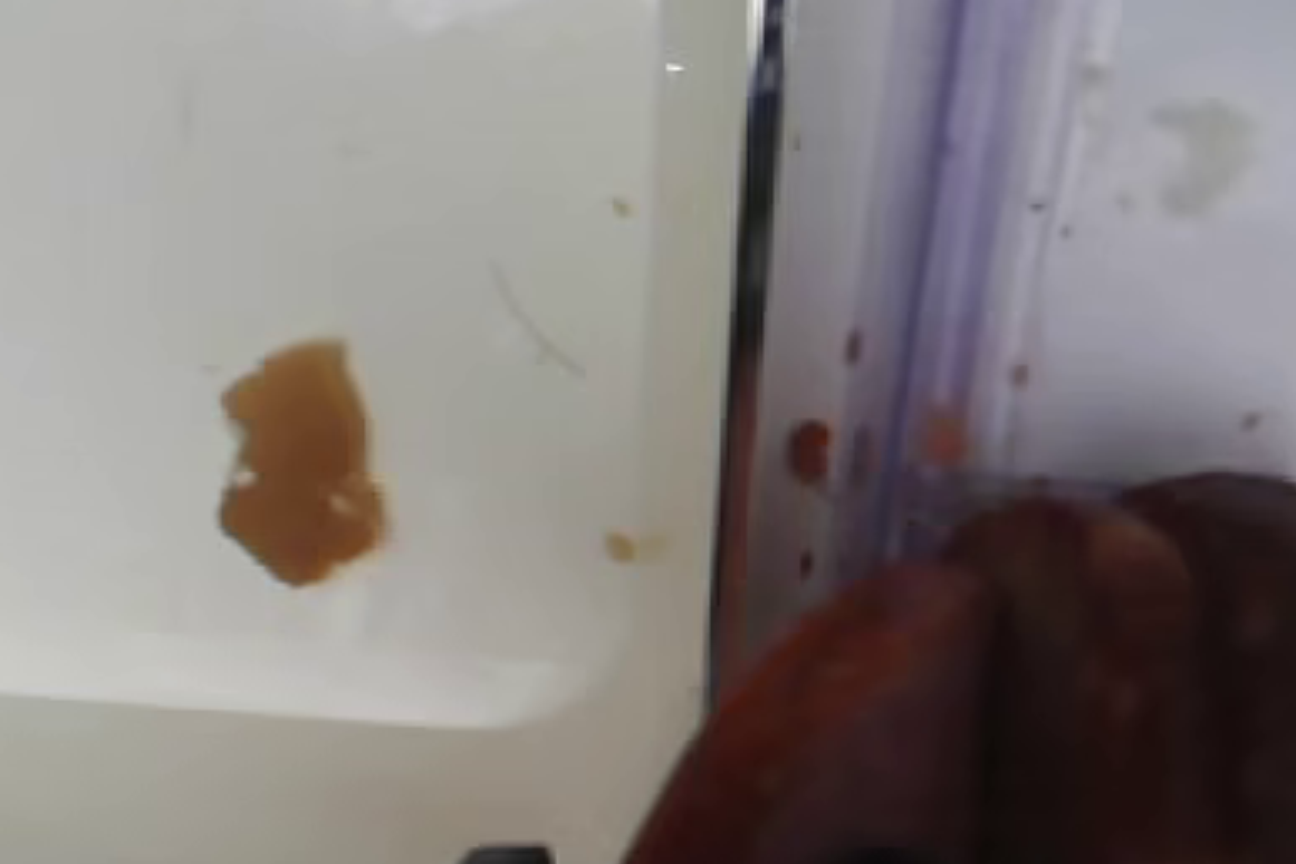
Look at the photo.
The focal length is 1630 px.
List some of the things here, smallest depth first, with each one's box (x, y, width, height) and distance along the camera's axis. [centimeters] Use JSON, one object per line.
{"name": "brown food piece", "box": [921, 405, 50, 64], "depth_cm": 15.8}
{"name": "brown food piece", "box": [784, 419, 47, 70], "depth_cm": 16.0}
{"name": "brown food piece", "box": [221, 342, 167, 244], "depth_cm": 16.3}

